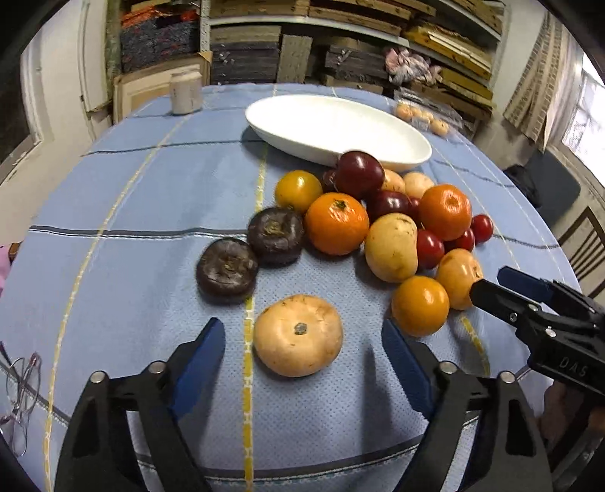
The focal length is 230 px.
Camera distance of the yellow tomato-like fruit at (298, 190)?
17 centimetres
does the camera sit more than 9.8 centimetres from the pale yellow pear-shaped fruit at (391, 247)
yes
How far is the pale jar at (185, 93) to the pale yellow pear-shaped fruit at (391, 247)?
44 centimetres
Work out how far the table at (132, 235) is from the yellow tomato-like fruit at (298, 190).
15 centimetres
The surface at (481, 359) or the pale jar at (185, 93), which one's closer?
the surface at (481, 359)
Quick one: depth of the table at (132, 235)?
16 centimetres
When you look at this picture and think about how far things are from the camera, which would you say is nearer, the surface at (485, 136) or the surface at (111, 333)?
the surface at (111, 333)
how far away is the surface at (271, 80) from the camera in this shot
105 centimetres
